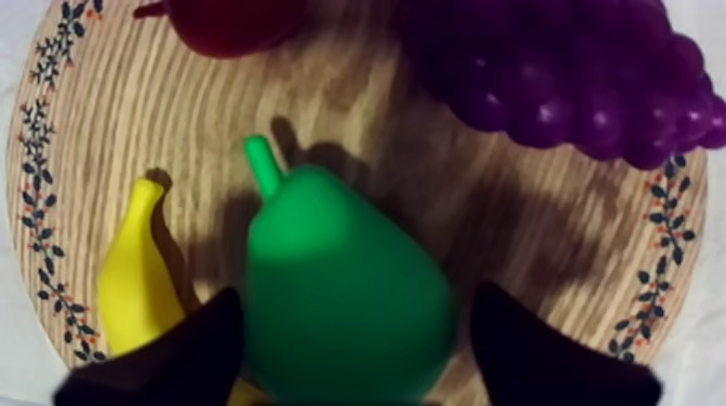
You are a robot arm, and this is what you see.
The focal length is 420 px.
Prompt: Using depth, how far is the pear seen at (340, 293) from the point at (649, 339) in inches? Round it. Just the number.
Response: 6

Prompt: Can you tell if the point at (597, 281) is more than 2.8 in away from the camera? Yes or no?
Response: Yes

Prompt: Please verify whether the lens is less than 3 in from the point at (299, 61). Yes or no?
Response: No

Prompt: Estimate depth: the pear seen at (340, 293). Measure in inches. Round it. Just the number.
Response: 4

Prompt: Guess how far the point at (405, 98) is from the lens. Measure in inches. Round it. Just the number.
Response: 5

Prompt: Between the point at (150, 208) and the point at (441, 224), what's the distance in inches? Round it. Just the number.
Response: 4

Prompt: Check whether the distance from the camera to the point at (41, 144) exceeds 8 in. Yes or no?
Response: No

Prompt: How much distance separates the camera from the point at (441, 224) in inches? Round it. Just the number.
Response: 6

